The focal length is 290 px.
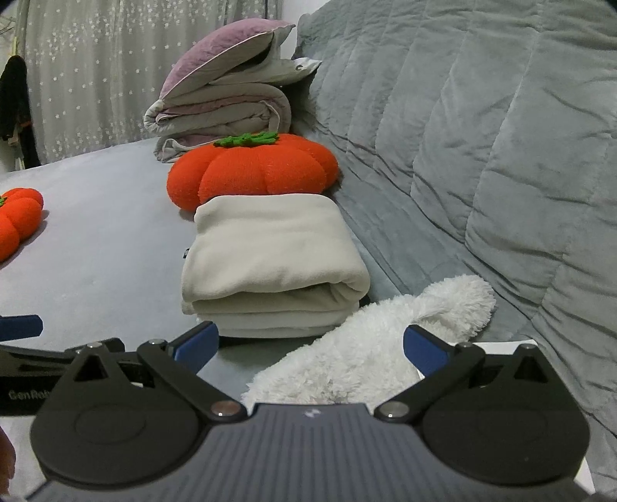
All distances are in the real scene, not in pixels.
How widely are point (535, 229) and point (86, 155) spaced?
69.26 inches

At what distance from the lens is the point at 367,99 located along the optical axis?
561 mm

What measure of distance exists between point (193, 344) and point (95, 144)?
8.931 ft

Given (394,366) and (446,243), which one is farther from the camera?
(446,243)

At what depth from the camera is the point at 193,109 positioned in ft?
2.703

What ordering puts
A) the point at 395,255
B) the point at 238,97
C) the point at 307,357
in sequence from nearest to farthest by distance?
1. the point at 307,357
2. the point at 395,255
3. the point at 238,97

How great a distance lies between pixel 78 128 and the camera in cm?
170.7

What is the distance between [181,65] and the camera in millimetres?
688

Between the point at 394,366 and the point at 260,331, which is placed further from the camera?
the point at 260,331

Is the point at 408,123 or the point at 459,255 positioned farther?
the point at 408,123

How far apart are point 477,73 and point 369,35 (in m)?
0.423

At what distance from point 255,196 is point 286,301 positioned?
15.0 centimetres

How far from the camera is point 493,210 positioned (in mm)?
279

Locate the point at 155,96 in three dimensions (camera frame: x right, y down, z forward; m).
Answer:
(-1.260, -1.299, 1.830)

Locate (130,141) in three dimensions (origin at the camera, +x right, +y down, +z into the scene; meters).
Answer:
(-1.510, -0.963, 1.939)

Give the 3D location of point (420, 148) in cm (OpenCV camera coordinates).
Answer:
(17.2, -16.9, 40.5)

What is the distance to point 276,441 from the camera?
4.8 centimetres

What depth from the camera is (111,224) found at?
1.770 ft

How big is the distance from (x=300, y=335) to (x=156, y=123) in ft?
2.961

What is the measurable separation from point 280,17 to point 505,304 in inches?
100.16

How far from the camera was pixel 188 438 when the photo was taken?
45 mm

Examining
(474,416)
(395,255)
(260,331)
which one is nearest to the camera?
(474,416)

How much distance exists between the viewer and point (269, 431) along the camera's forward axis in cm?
5.1
